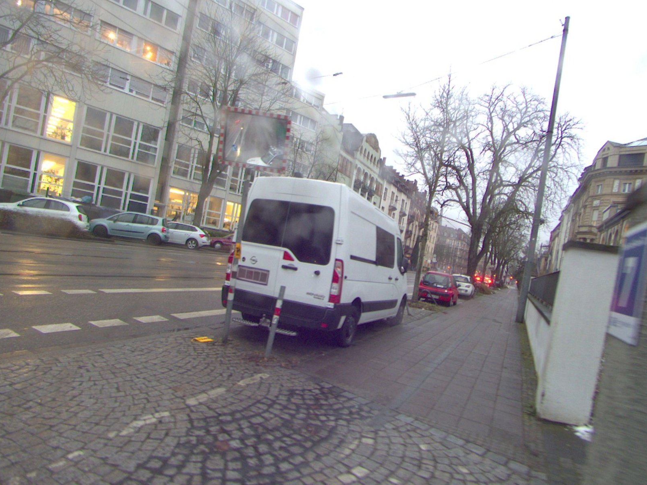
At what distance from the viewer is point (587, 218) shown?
48.4m

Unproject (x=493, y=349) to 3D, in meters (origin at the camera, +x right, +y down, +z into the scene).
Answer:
(3.52, 2.13, 8.10)

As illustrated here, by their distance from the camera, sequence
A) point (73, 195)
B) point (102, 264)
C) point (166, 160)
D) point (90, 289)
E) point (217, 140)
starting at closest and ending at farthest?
point (217, 140) → point (90, 289) → point (102, 264) → point (73, 195) → point (166, 160)

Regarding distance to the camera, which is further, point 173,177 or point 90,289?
point 173,177

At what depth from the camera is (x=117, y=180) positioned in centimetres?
3195

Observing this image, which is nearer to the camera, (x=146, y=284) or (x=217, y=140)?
(x=217, y=140)

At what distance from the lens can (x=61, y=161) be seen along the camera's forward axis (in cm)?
2953

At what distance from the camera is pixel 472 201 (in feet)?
103

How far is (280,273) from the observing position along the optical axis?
6017 millimetres

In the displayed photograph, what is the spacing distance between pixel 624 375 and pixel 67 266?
11.8 meters

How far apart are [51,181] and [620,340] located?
32.9 m

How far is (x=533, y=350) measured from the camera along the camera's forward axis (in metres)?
8.30

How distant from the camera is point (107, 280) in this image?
348 inches

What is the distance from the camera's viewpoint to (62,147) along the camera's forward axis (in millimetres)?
27716

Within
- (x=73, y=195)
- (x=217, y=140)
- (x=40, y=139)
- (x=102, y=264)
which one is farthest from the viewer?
(x=40, y=139)

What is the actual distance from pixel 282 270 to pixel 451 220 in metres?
31.2

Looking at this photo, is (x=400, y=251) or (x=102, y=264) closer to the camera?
(x=400, y=251)

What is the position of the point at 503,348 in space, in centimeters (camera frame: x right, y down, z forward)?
(394, 223, 855)

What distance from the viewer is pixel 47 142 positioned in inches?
1073

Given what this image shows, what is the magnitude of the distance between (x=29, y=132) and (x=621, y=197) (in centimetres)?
5649

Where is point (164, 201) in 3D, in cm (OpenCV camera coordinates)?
(-1385, -348, 3560)

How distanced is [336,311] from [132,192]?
2912cm

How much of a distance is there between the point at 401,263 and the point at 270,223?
14.2ft
